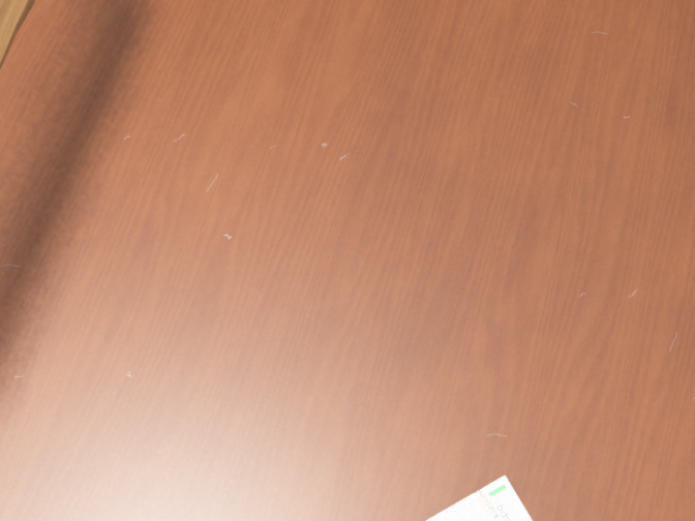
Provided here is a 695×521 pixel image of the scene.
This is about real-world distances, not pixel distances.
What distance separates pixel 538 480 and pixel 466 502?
6.1 cm

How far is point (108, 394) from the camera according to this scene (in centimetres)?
60.7

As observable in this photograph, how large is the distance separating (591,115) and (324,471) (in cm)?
32.8

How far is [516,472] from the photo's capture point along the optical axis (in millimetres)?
625

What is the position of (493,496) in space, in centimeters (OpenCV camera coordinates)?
(8.6, 13.9, 59.3)

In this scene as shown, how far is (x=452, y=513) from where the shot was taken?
58.6 centimetres

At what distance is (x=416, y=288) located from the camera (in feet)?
2.173

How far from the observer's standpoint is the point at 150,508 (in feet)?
1.920

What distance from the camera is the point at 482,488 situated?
1.950 ft

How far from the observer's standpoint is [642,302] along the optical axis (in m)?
0.682

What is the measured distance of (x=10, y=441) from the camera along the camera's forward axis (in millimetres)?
588

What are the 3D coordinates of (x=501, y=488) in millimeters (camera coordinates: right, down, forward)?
(91, 135, 595)

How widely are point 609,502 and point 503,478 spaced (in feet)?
0.257

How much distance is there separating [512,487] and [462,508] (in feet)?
0.158

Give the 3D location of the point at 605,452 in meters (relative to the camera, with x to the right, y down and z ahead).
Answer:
(0.163, 0.121, 0.638)

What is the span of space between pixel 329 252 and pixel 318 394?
97mm

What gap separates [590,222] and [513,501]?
21.2 cm

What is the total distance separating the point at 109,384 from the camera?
609 mm
